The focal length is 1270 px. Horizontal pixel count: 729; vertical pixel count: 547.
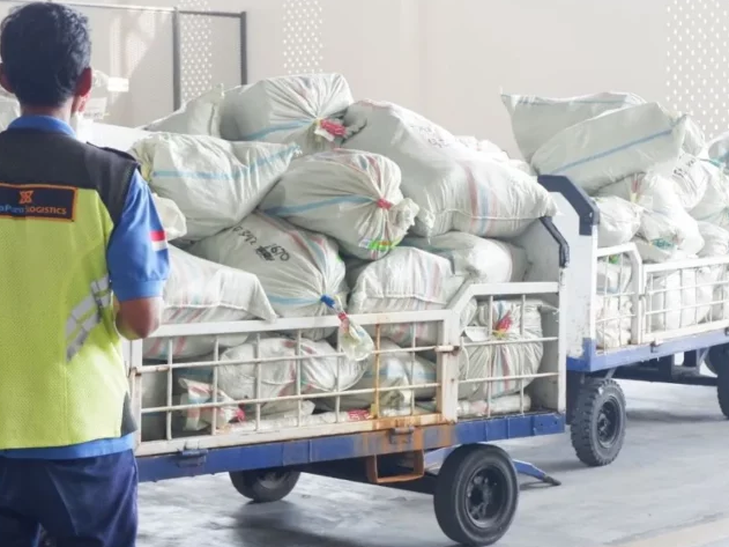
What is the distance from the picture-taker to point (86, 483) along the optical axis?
2063 mm

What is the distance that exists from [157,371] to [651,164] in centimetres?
329

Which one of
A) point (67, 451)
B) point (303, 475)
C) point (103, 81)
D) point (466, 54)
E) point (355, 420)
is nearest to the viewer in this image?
point (67, 451)

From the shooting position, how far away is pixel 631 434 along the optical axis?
664cm

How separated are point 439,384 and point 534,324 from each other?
0.52 metres

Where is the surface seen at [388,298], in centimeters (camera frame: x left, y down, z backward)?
(-7, 8, -392)

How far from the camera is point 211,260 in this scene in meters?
3.83

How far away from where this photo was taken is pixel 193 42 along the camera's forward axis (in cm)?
1358

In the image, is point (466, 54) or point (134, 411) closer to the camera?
point (134, 411)

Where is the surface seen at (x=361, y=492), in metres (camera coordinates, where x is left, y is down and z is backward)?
(0.01, 0.90, -5.22)

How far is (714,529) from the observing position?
4618 millimetres

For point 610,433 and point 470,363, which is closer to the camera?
point 470,363

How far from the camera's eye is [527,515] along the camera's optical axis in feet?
15.9

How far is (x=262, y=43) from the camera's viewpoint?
13.5 m

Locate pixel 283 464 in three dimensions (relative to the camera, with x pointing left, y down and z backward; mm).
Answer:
(237, 558, -3713)

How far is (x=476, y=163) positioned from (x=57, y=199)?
2.65m

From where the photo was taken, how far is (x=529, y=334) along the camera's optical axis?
172 inches

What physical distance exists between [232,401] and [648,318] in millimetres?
2993

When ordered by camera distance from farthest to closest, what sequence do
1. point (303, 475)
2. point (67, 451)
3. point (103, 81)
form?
point (303, 475)
point (103, 81)
point (67, 451)

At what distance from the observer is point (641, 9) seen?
10.3 m

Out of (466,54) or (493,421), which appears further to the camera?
(466,54)

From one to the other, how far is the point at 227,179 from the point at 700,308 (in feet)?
11.2

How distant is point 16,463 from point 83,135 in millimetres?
1870
